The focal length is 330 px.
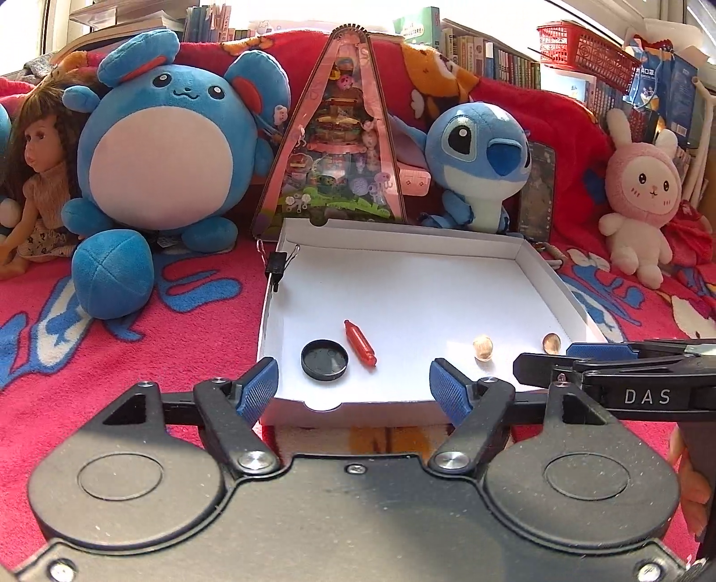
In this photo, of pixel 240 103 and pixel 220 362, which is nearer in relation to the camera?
pixel 220 362

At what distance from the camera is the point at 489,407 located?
0.082 meters

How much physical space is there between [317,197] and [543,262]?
27.8 cm

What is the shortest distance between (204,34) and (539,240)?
0.581 m

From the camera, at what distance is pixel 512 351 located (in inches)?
10.82

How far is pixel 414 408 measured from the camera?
0.188 meters

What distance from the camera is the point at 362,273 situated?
33.9 centimetres

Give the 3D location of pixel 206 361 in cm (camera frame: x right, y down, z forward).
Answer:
(-10.9, 5.8, 22.3)

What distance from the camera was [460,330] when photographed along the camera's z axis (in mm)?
290

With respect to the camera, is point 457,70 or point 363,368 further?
point 457,70

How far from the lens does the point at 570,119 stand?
1.374 ft

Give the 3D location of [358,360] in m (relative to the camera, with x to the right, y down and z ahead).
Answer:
(0.003, 0.059, 0.247)

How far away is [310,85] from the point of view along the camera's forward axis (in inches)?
11.08

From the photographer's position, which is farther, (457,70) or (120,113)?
(457,70)

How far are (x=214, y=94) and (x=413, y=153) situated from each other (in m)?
0.244

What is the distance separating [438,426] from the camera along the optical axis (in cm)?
20.7

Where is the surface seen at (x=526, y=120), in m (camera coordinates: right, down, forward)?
(0.271, -0.254, 0.433)

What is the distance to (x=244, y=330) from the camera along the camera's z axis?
255 millimetres

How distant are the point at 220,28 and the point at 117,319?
370 millimetres

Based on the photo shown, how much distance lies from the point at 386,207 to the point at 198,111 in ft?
0.754

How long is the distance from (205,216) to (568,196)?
1.835ft

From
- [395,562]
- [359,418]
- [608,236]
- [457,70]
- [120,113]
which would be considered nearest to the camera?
[395,562]

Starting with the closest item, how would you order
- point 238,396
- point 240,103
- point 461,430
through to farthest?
point 461,430 < point 238,396 < point 240,103
